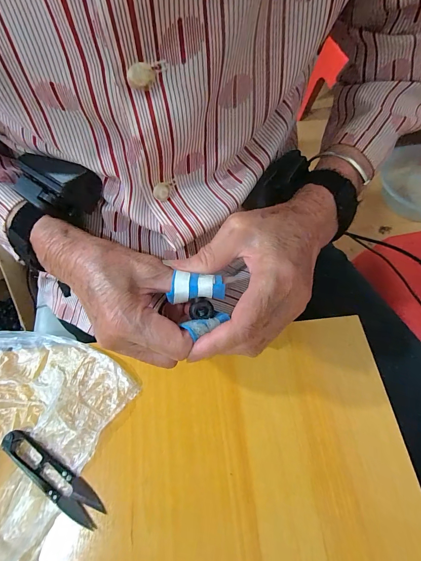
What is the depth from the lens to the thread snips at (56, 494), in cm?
23.8
